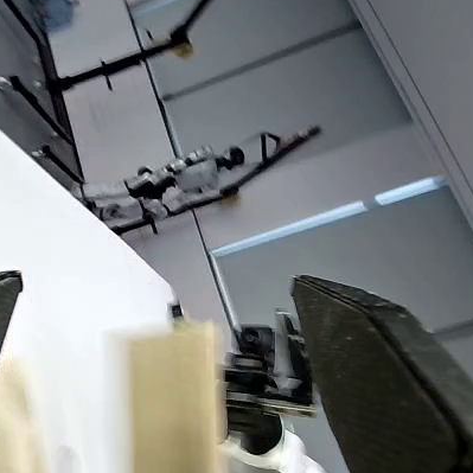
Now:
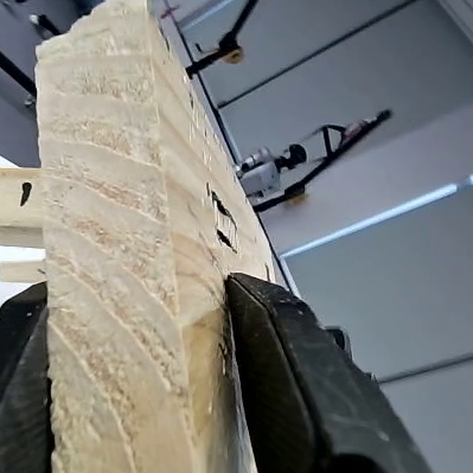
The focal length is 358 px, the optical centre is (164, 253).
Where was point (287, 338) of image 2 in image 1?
on the gripper
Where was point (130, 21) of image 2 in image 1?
moved
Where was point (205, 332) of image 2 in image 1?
moved
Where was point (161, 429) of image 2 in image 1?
moved
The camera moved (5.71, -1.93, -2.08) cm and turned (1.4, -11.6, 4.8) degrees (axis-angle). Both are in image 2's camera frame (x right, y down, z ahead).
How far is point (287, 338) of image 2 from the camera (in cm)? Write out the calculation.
In image 1: it moves with the camera, so can't triangulate
Depth by eye ~ 6.3 cm
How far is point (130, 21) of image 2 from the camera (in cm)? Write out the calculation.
In image 1: it moved, so can't triangulate
Depth by eye ~ 8.3 cm
